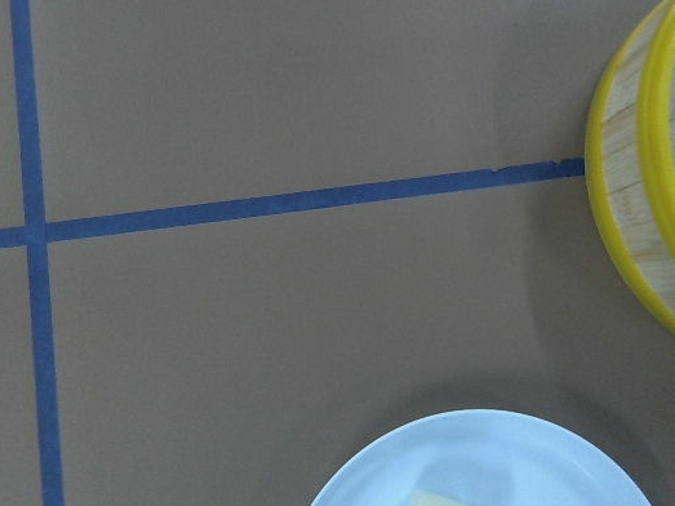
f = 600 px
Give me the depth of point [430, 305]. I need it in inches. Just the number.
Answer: 11.9
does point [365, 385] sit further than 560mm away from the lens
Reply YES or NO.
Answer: NO
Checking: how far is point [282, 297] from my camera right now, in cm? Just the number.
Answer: 30.1
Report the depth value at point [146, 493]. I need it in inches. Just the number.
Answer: 11.5
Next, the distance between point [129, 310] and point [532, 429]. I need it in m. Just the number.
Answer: 0.202
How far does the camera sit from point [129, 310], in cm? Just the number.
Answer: 30.0
